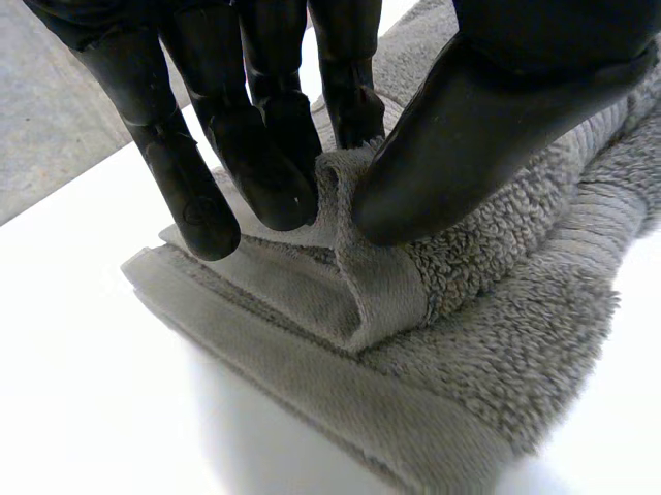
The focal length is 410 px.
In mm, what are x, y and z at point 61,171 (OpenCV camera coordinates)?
(-367, -108, 546)

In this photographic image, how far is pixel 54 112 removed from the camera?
53.0cm

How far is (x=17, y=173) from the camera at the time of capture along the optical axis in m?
0.514

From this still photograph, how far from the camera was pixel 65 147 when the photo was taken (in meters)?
0.546

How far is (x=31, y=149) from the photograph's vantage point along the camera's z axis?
0.520 metres

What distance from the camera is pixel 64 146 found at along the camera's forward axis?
1.786 ft

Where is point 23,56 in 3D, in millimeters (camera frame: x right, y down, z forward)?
(-381, -242, 498)

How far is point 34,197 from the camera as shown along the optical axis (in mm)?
531

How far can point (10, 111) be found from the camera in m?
0.499

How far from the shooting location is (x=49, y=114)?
527 millimetres

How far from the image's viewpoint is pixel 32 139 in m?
0.519

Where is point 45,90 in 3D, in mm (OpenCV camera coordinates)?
(-369, -208, 519)
